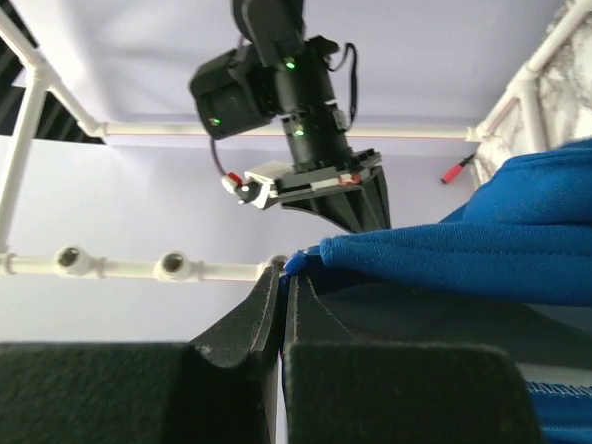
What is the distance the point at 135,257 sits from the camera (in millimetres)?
863

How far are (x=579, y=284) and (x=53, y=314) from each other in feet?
2.890

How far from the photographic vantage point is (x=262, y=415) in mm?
81

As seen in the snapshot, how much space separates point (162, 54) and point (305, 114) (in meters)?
0.553

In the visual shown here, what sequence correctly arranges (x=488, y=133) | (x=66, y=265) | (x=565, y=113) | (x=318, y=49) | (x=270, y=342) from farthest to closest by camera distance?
(x=488, y=133) > (x=565, y=113) > (x=66, y=265) > (x=318, y=49) > (x=270, y=342)

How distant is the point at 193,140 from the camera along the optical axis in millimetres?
965

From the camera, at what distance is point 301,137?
1.193ft

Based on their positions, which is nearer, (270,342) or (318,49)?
(270,342)

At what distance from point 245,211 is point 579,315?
2.632 feet

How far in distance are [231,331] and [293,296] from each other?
0.030 metres

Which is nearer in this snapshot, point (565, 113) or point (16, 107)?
point (565, 113)

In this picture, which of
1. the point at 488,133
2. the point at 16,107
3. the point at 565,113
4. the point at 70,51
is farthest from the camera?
the point at 16,107

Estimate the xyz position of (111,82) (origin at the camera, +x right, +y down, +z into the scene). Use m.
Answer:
(-0.392, -0.296, 0.839)

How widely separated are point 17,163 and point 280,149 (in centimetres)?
55.7

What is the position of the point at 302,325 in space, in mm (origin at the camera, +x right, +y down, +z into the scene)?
(2, 24, 90)

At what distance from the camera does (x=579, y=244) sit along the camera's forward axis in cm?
14.3

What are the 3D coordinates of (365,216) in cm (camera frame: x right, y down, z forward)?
(6.7, -0.5, 37.9)

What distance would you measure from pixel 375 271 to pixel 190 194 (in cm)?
85.9

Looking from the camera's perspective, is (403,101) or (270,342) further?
(403,101)

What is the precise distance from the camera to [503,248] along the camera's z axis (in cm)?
14.1

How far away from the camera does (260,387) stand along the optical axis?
0.074m

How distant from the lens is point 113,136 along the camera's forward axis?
3.059 feet

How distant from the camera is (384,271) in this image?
5.34 inches
